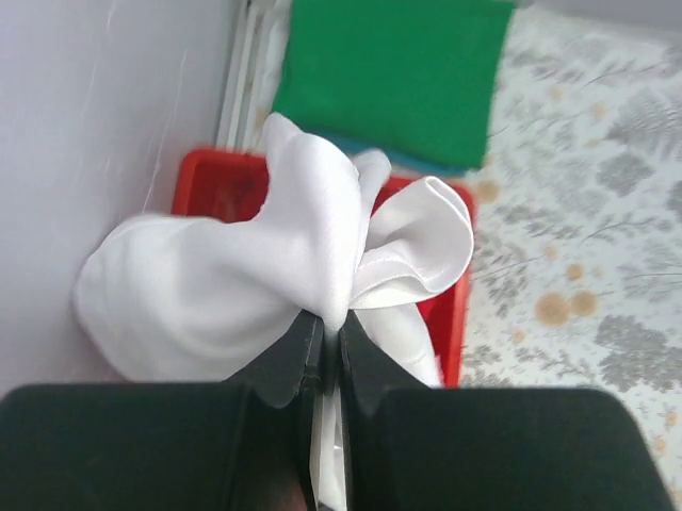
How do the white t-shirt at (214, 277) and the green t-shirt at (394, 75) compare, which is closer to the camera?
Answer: the white t-shirt
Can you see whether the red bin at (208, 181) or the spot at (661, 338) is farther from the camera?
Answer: the spot at (661, 338)
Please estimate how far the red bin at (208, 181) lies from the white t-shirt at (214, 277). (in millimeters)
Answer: 288 millimeters
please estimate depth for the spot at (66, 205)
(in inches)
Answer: 9.0 inches
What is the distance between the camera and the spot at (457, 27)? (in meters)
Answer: 0.474 meters
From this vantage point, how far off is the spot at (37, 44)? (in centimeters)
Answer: 18.7 centimeters
